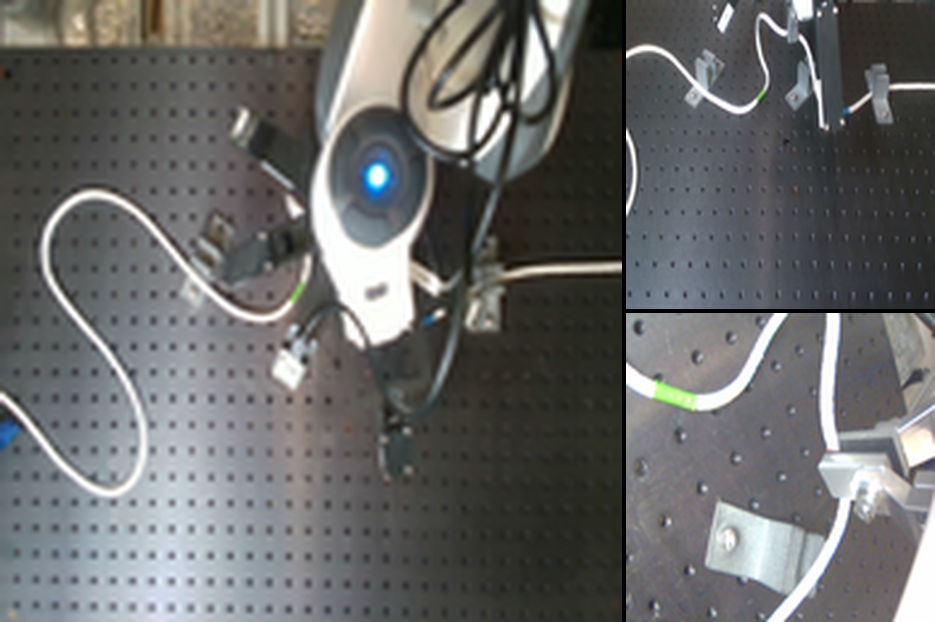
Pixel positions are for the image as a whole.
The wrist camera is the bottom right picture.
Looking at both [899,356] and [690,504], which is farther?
[899,356]

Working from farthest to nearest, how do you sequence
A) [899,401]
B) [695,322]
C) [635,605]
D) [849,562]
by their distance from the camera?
[899,401] → [849,562] → [695,322] → [635,605]

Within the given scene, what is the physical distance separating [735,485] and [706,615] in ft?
0.193

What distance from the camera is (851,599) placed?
0.226 meters

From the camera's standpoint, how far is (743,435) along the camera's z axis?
16.2 cm

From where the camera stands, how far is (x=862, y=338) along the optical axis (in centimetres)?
23.7

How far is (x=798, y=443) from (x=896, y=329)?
1.600ft

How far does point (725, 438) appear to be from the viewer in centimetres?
15.4

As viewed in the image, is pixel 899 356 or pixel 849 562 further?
pixel 899 356

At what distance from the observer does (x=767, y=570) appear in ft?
0.517

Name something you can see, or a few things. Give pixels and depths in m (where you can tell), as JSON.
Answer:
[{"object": "clip", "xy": [767, 546], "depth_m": 0.163}, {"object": "cable", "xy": [830, 388]}, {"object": "green band", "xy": [667, 391]}]

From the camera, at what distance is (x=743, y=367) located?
0.162 metres

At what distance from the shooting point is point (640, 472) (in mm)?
127

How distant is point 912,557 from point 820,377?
0.676 feet

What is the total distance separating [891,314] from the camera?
1.766 feet

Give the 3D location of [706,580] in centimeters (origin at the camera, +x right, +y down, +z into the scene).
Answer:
(-4.1, 4.8, 14.6)

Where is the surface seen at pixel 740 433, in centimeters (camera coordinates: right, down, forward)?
(-2.3, -1.5, 16.1)

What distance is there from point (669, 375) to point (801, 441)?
0.094m
